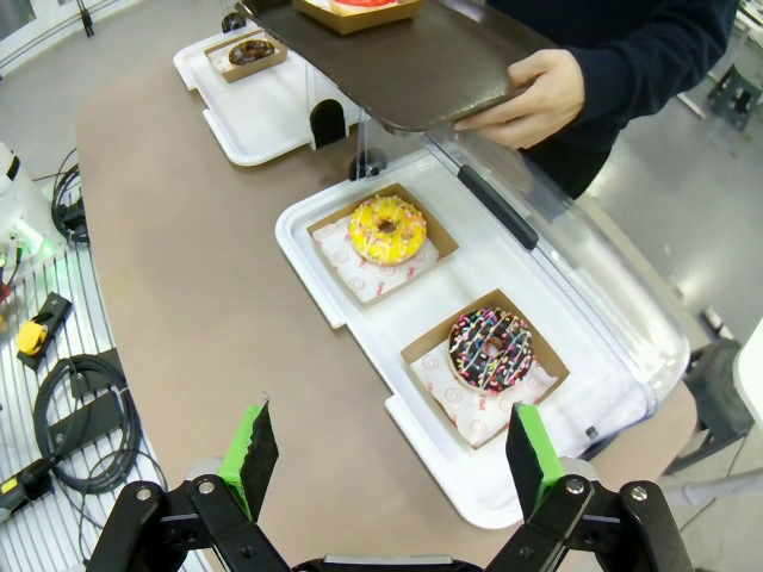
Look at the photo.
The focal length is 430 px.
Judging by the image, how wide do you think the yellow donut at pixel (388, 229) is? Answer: 9.4 centimeters.
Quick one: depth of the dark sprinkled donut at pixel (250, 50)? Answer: 73.2 centimeters.
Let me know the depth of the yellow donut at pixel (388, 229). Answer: 52.5 centimeters.
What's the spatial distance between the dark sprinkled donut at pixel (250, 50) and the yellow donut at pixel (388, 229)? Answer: 52.5 centimeters.
